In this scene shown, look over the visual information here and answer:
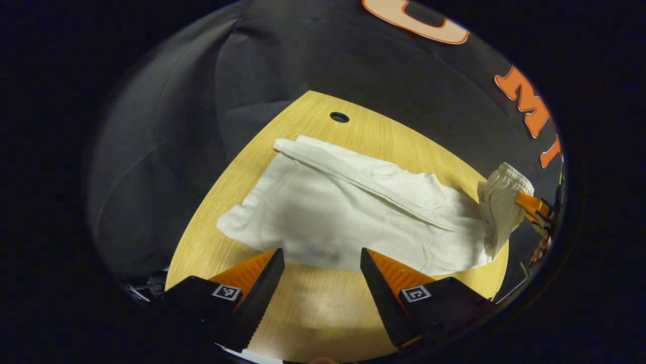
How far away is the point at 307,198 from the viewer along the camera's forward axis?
0.774 ft

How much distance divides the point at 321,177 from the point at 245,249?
17.0cm

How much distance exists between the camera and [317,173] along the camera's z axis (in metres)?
0.266

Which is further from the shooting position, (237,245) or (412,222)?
(412,222)

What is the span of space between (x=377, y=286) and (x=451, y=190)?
17.46 inches

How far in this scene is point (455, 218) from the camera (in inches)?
12.02

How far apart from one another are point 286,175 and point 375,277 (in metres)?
0.205

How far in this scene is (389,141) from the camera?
1.360ft

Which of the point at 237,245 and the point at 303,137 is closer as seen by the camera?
the point at 237,245

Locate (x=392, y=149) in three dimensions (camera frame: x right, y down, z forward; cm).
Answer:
(18.8, -10.7, 39.4)

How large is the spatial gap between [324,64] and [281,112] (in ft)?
0.836

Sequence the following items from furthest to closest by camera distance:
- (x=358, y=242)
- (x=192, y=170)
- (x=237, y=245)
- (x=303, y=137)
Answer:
1. (x=192, y=170)
2. (x=303, y=137)
3. (x=358, y=242)
4. (x=237, y=245)

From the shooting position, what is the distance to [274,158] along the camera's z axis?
0.267m

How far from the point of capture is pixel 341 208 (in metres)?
0.240

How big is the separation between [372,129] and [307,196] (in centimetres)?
32.9

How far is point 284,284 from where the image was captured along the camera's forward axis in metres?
0.160

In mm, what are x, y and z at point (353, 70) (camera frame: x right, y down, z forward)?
(98, -409, 380)

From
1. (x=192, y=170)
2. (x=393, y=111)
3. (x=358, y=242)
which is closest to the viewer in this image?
(x=358, y=242)

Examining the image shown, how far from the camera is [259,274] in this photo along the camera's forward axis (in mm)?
92

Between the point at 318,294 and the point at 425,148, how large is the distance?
56.0cm

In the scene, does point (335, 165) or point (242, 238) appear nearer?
point (242, 238)

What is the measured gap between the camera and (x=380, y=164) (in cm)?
33.1

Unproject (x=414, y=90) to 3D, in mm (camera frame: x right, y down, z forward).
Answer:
(291, -339, 369)
